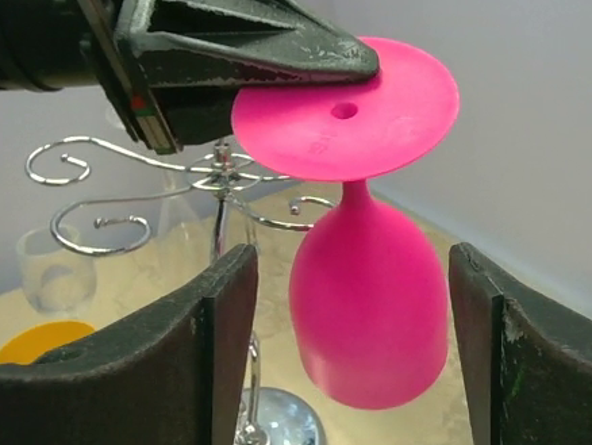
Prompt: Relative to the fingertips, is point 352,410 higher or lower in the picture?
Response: lower

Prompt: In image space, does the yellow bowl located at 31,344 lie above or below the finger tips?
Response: below

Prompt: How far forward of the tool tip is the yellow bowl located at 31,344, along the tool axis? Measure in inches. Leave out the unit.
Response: 3.9

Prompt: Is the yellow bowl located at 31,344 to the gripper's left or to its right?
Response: left

